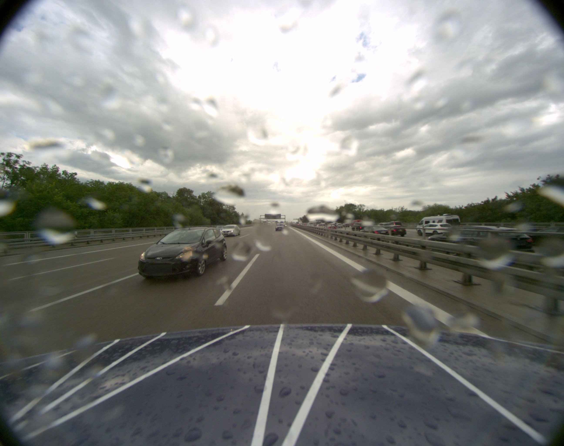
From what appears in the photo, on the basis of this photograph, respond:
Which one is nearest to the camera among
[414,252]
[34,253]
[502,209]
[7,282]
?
[7,282]

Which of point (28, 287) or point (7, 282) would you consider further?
point (7, 282)

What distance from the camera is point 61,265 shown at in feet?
29.8

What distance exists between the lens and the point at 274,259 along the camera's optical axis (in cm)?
883

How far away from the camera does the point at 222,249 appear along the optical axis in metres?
8.07

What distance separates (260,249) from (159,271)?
7205 millimetres

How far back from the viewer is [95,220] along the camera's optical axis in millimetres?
22590

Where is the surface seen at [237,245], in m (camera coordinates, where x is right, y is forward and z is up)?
(-3.41, 14.81, -1.53)

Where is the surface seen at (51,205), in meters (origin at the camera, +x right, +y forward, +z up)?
(-22.97, 19.63, 1.95)

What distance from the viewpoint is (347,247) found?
10.9 m

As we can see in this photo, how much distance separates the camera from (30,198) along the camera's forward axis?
64.6 feet

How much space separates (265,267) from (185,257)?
2.83 m

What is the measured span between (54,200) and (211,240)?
23.8m

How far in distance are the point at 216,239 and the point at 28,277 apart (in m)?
6.56

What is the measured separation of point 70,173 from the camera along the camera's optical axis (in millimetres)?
37824

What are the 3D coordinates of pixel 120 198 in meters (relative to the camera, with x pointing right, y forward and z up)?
(-26.57, 32.28, 4.43)

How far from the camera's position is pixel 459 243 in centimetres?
1080

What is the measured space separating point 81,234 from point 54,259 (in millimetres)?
12969

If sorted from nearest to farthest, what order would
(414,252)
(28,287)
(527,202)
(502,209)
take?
(28,287) → (414,252) → (527,202) → (502,209)

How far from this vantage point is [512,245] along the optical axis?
861cm

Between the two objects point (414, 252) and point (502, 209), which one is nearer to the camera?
point (414, 252)

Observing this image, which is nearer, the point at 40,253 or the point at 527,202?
the point at 40,253

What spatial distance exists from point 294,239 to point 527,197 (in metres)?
43.5
